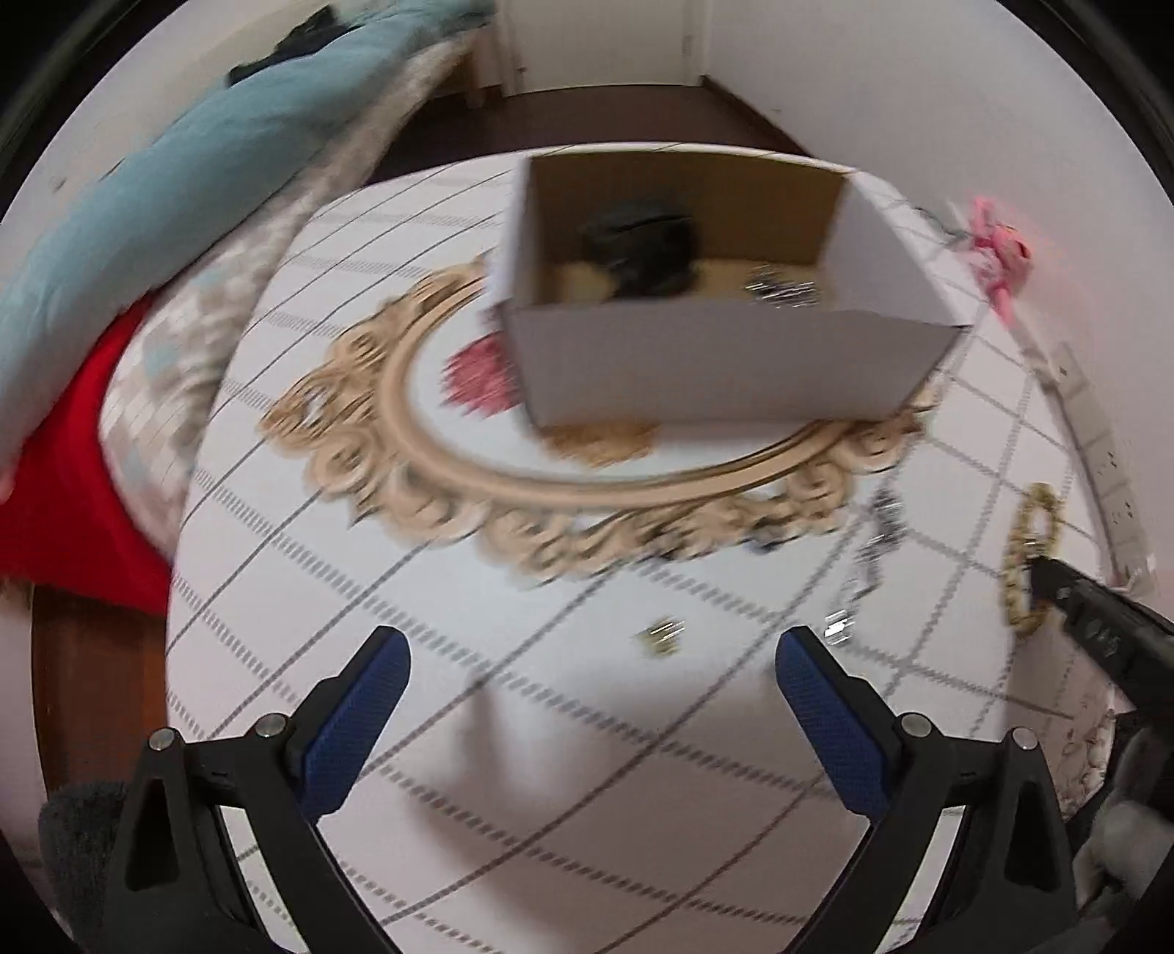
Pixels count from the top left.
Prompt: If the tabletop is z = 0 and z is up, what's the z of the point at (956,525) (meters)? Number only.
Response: 0.000

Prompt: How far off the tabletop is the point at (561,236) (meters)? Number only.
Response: 0.021

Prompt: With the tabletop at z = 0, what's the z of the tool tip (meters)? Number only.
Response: 0.026

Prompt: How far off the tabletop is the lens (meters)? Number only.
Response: 0.160

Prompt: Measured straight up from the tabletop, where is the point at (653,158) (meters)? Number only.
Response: 0.065

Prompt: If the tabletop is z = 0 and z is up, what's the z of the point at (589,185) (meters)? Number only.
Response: 0.051

